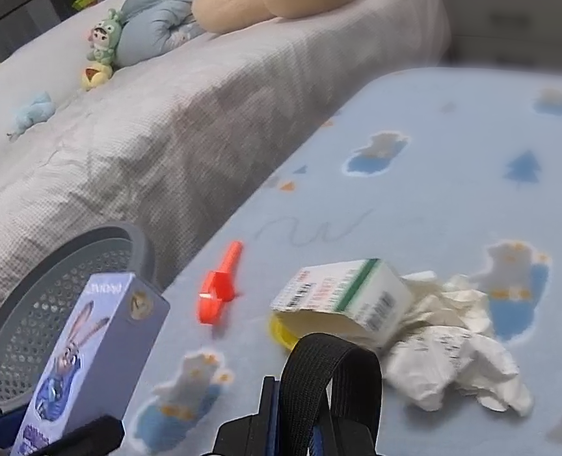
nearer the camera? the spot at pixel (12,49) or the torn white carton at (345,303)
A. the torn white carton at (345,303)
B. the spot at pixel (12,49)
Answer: A. the torn white carton at (345,303)
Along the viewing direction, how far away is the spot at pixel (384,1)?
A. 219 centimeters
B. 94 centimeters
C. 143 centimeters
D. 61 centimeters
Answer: B. 94 centimeters
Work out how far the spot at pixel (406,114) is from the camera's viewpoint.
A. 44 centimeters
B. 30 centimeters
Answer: A. 44 centimeters
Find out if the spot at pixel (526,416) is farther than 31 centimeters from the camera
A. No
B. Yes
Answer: A. No
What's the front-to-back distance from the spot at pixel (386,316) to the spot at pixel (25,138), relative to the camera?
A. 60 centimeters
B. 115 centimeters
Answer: B. 115 centimeters
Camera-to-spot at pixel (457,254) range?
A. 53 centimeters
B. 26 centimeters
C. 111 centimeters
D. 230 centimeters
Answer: B. 26 centimeters
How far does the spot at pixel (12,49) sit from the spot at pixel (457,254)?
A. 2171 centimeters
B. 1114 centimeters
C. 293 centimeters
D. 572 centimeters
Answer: C. 293 centimeters
